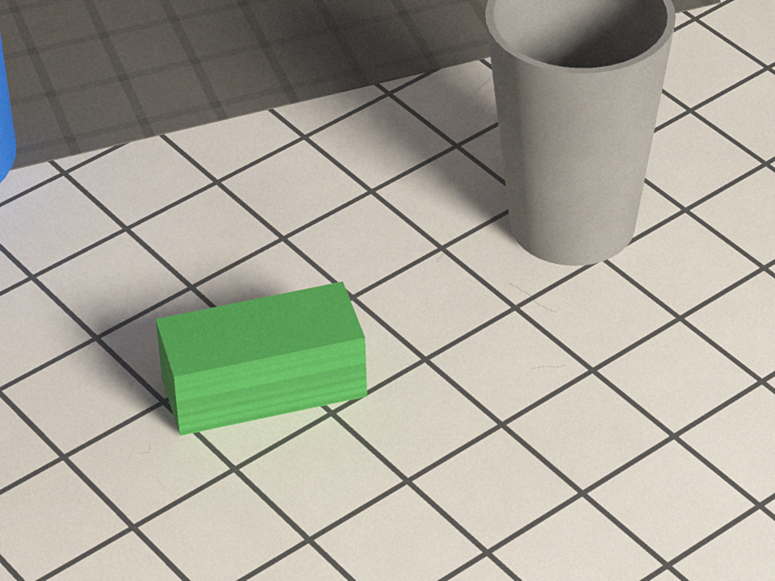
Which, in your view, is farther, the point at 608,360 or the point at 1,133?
the point at 1,133

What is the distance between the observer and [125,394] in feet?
3.414

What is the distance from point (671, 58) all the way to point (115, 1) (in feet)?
0.813

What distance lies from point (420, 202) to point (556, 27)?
9.6 cm

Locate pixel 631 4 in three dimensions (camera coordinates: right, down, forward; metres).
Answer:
(0.094, -0.111, 1.061)

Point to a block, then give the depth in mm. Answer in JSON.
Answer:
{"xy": [261, 357], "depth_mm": 1009}

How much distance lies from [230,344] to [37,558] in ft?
0.351

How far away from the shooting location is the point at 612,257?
1092 mm

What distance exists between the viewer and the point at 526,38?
107.2 cm

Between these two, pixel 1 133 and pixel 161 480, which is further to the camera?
pixel 1 133

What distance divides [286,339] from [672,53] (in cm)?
26.4

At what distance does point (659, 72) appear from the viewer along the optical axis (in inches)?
40.63

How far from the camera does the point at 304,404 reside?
3.382 ft

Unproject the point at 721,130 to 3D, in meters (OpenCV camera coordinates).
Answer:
(0.140, -0.067, 1.149)

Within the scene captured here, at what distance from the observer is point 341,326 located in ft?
3.349

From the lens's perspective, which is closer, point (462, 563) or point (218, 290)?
point (462, 563)

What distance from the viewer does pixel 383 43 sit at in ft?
3.923

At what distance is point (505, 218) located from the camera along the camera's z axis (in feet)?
3.644
